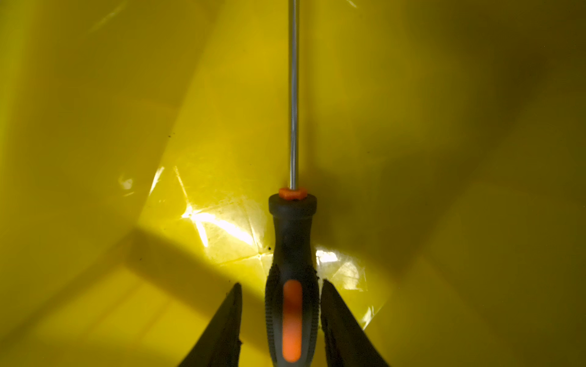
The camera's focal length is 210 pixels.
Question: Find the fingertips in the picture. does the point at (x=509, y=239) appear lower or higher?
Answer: higher

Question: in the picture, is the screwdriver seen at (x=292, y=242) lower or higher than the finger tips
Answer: higher

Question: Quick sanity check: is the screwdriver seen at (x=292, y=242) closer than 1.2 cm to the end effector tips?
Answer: nope

